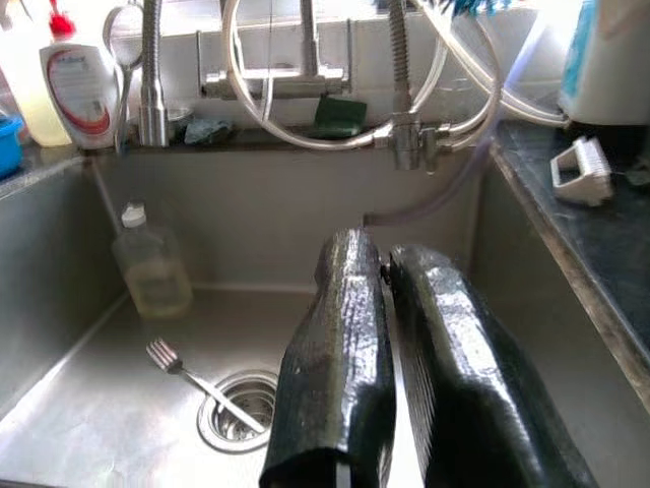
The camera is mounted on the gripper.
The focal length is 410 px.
At what distance from the camera does the spot at pixel (x=171, y=351) appear? Measure in inches.
21.0 in.
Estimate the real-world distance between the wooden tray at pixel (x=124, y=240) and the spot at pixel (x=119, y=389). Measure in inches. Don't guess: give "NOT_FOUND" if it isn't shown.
NOT_FOUND
Where in the image can you see a dark green sponge? Don't guess: give "NOT_FOUND" if it isn't shown.
(x=337, y=114)
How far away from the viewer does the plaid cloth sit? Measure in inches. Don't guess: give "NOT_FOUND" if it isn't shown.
NOT_FOUND
Any round drain strainer in view?
Yes.
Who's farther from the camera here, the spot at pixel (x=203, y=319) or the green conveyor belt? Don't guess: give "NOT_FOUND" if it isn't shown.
NOT_FOUND
Which has the larger depth value, the spot at pixel (x=477, y=307) or the spot at pixel (x=15, y=350)?
The spot at pixel (x=15, y=350).
